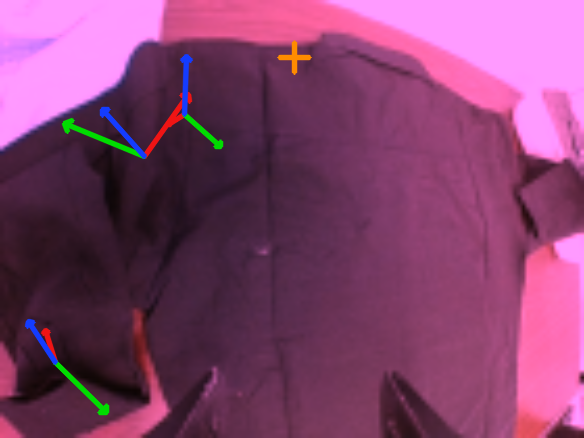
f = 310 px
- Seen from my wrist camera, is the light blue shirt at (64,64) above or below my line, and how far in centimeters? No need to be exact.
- Up: 13 cm
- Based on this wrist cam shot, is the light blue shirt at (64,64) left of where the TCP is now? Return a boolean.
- True
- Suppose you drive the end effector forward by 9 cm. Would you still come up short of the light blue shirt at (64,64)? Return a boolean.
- True
